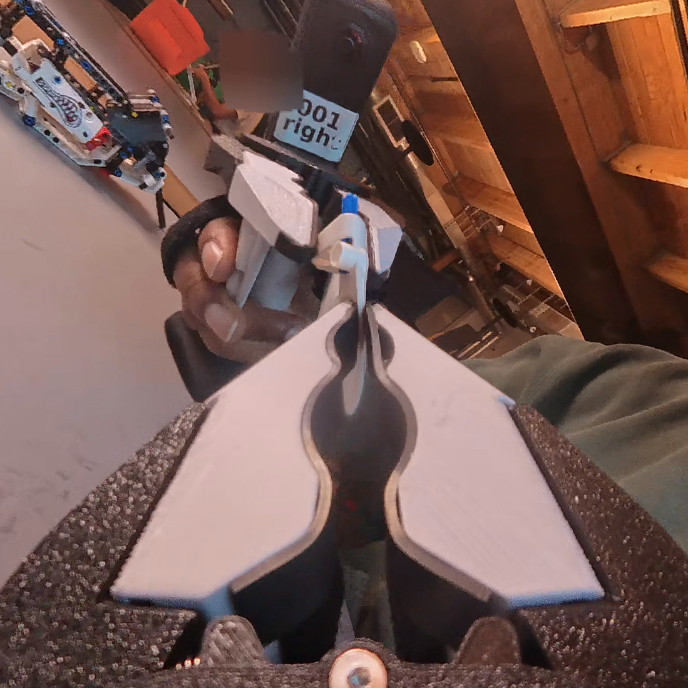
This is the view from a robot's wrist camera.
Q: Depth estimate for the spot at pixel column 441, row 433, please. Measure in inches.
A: around 3.5 inches
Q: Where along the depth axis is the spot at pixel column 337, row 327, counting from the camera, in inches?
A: around 4.8 inches
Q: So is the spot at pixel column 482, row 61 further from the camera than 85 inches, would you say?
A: yes
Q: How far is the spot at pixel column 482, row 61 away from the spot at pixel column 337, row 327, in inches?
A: around 188.8 inches
